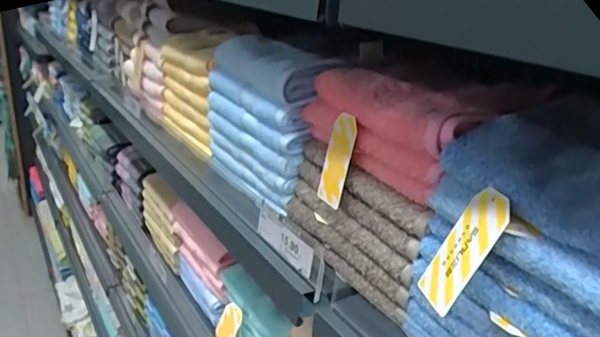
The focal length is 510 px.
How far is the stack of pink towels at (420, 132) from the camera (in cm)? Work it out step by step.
Edges: (317, 76), (551, 95)
Actual size: about 22.0 cm
Apparent size = sqrt((551 - 317)^2 + (95 - 76)^2) = 235 px
Depth = focal length * actual size / apparent size = 510 * 22.0 / 235 = 47.7 cm
